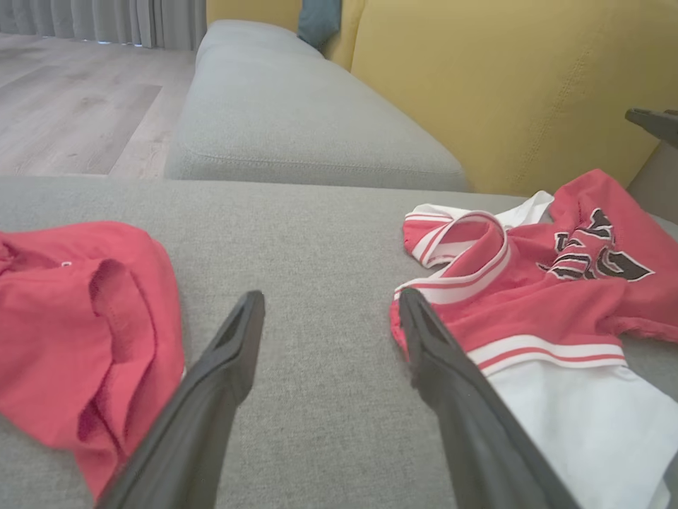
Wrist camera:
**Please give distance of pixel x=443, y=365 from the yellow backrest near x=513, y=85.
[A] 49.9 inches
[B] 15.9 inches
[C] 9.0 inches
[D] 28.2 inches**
D

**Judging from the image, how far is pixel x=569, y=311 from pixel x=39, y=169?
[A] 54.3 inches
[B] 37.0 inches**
A

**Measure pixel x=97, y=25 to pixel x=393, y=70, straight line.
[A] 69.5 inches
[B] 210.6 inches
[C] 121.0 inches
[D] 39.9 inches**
C

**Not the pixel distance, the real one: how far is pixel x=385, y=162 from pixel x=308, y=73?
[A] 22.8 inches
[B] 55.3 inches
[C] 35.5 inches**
A

